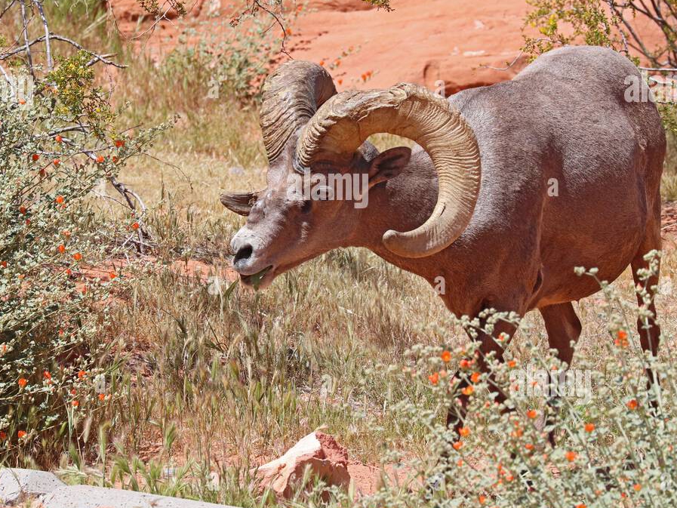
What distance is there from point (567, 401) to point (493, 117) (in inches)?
135

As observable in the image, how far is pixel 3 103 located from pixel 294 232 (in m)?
3.96

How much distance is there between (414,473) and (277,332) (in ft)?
20.1

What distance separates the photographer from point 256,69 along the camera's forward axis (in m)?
31.3

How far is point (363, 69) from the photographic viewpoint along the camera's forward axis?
109 feet

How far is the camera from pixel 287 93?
1058cm

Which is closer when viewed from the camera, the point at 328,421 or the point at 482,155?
the point at 482,155

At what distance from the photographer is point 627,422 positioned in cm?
808

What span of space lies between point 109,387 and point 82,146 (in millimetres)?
3583

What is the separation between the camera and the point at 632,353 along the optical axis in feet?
27.0

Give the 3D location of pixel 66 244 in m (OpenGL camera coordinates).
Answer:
(-1.45, 0.05, -12.44)

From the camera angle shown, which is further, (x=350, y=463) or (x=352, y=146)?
(x=350, y=463)

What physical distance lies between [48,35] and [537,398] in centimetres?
619

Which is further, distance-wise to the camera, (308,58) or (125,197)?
(308,58)

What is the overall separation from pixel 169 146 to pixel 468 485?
19672mm

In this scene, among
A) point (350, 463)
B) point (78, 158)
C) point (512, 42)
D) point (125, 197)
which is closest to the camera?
point (350, 463)

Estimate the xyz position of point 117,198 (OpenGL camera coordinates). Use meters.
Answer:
(-1.94, 0.49, -20.35)

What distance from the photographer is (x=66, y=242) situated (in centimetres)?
1224

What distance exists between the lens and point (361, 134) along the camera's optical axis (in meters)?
9.95

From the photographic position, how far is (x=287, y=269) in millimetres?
10243

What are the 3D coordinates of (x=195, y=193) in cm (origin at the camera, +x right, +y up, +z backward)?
(-135, 57, -2182)

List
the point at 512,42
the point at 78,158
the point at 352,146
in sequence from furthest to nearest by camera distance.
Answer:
the point at 512,42
the point at 78,158
the point at 352,146

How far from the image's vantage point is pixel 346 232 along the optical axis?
1041 cm
